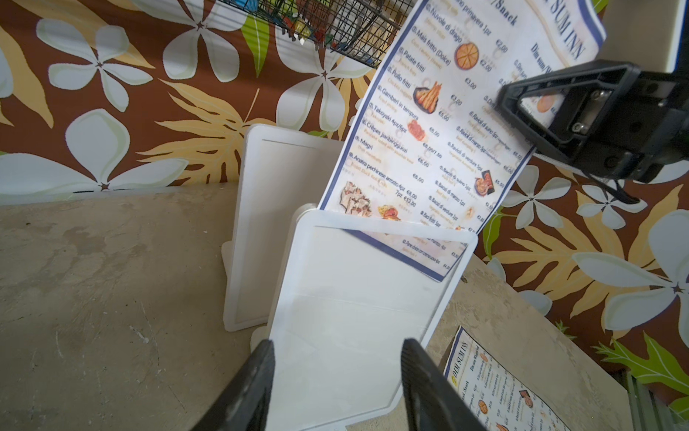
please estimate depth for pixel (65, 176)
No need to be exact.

approx. 34 centimetres

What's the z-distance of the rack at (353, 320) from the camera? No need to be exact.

approx. 20 centimetres

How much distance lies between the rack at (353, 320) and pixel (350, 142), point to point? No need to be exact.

approx. 13 centimetres

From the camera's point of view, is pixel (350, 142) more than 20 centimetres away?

no

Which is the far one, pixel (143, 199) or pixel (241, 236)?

pixel (143, 199)

